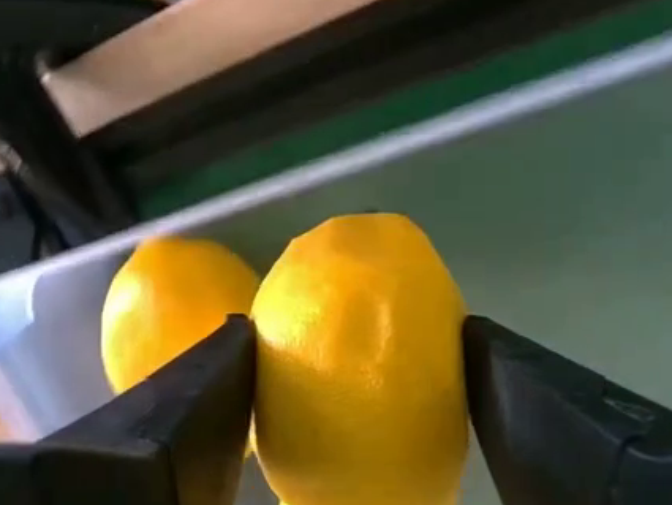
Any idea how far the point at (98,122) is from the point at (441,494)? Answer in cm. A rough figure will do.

15 cm

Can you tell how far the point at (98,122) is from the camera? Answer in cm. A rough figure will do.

17 cm

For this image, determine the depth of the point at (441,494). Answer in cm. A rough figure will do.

9 cm

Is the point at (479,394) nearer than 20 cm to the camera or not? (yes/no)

yes

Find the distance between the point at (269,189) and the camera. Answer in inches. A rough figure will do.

6 in

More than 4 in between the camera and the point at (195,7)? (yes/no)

yes

